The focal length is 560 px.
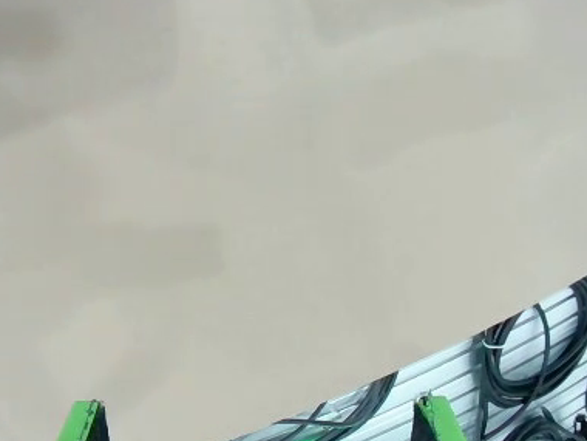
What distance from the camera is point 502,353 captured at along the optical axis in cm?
58.3

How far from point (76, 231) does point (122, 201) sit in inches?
1.10

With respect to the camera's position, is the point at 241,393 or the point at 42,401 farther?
the point at 241,393

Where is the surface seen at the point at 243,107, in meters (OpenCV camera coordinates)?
(-0.024, -0.055, 0.265)

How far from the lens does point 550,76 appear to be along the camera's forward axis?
0.310 m

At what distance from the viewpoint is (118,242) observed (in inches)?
10.65

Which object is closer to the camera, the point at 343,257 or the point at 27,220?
the point at 27,220

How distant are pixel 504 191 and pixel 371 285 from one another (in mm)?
101

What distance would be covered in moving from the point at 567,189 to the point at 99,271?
29.5 cm

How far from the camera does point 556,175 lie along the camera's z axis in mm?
336

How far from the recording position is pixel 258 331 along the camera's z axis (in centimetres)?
31.2

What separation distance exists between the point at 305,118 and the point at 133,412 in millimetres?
194

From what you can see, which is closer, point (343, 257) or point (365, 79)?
point (365, 79)

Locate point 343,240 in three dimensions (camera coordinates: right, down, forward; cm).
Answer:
(2.8, 1.1, 30.7)

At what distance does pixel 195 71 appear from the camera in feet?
0.830

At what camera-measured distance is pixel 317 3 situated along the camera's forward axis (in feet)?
0.846

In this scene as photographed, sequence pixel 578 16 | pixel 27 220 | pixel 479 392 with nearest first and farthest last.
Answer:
pixel 27 220
pixel 578 16
pixel 479 392

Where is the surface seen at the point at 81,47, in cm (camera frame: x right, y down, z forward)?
(-9.5, -8.0, 23.3)

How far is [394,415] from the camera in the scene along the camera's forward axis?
22.28 inches

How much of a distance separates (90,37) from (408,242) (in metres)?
0.204

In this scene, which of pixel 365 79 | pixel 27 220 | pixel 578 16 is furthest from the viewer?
pixel 578 16

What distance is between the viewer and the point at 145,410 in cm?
30.9

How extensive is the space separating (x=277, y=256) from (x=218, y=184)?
0.170 feet
